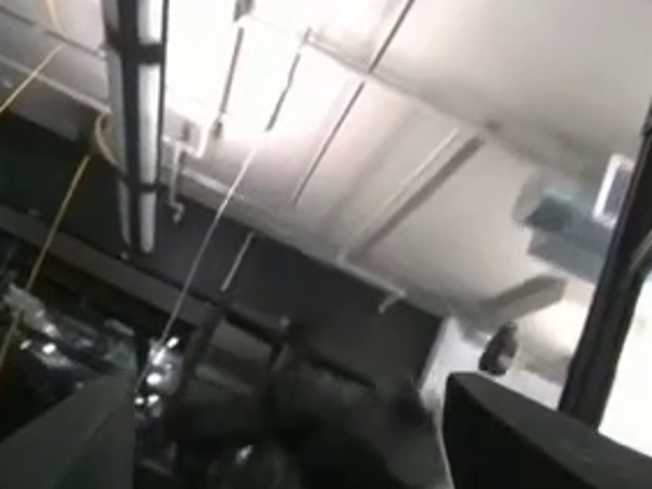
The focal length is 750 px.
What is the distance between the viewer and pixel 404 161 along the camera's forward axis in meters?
4.10

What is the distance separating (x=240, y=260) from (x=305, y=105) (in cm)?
195.4

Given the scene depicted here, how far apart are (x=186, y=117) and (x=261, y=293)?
1.59m

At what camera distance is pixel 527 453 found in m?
0.09

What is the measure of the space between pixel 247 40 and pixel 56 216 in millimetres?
2454

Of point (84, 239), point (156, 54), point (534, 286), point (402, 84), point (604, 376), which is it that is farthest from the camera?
point (84, 239)

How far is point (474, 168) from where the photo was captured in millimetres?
3878

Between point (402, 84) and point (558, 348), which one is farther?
point (558, 348)

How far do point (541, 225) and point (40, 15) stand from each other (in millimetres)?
2877

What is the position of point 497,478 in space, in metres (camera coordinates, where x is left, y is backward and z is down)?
(-0.020, -0.092, 0.028)

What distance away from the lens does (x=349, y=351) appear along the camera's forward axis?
221.04 inches

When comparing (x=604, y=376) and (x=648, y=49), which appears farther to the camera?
(x=648, y=49)

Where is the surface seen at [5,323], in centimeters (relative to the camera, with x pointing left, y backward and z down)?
(223.4, -498.6, 54.7)

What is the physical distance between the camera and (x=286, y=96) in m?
4.00

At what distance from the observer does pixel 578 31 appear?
2851 millimetres

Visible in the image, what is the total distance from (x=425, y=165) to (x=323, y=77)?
0.74 m

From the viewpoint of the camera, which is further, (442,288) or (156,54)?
(442,288)

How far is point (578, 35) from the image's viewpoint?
287.4cm

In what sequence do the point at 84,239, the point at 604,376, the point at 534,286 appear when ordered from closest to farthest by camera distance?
1. the point at 604,376
2. the point at 534,286
3. the point at 84,239

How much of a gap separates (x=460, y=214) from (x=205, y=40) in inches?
66.81

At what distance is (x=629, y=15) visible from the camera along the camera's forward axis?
269.5cm

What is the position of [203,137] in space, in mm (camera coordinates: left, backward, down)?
(789, -4726, -673)

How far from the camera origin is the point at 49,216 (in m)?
5.37
